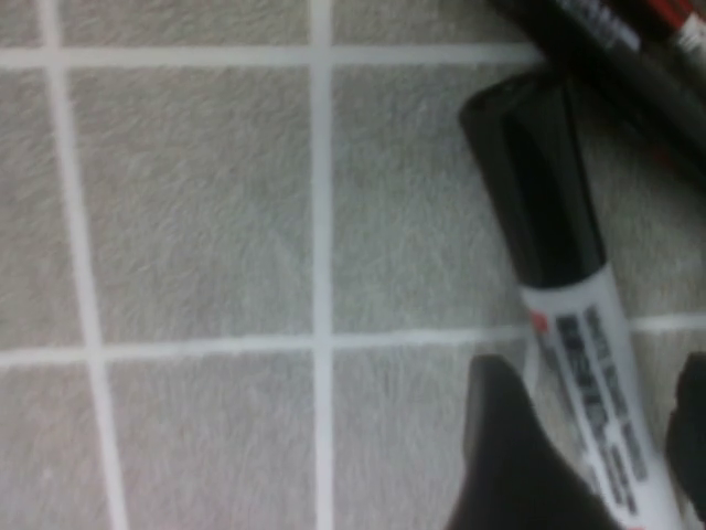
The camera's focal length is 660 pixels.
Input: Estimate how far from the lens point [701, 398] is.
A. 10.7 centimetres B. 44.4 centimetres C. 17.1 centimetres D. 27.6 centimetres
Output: A
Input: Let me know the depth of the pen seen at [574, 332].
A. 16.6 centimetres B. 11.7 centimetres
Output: B
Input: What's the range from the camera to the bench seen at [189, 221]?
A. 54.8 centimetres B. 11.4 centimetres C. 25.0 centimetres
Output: B
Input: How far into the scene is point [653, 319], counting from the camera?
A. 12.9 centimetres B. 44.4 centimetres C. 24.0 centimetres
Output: A
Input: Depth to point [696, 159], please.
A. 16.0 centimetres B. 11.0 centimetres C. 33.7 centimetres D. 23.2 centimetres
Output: B
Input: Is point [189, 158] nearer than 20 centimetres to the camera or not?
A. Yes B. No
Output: A
